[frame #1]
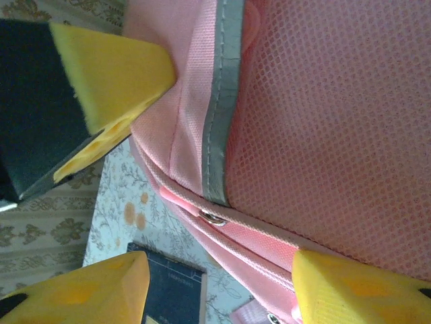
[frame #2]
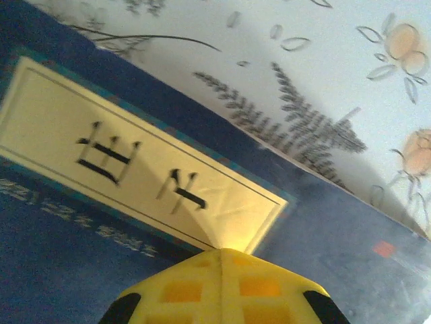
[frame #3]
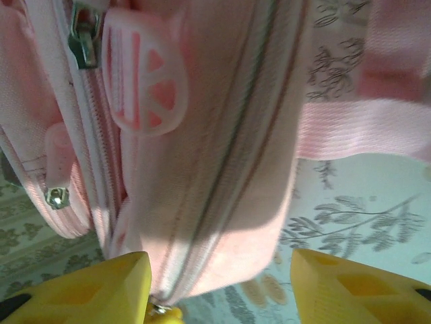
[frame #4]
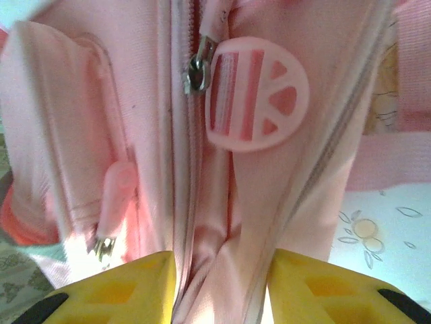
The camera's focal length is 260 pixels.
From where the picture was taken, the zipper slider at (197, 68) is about 10.6 cm away.
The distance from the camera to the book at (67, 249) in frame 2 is 9.6 cm.
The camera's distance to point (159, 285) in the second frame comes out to 6.7 cm.
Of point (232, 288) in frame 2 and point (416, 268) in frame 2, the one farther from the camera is point (416, 268) in frame 2.
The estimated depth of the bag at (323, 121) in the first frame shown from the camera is 7.9 cm.
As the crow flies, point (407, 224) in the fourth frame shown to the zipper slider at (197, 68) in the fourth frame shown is 13.0 cm.
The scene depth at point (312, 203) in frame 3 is 16.6 cm.
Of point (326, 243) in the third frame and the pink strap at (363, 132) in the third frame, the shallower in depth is the pink strap at (363, 132) in the third frame.
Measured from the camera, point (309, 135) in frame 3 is 14.5 cm away.
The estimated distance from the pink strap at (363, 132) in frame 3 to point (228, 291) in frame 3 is 26.4 cm.
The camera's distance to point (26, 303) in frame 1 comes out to 6.0 cm.
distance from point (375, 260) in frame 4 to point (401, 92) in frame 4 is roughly 9.1 cm
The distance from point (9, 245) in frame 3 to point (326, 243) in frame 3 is 80.0 cm.
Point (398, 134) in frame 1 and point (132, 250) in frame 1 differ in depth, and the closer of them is point (398, 134) in frame 1.
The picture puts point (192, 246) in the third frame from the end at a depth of 10.1 cm.
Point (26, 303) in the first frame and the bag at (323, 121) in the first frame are 9.1 cm apart.
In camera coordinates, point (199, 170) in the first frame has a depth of 9.5 cm.
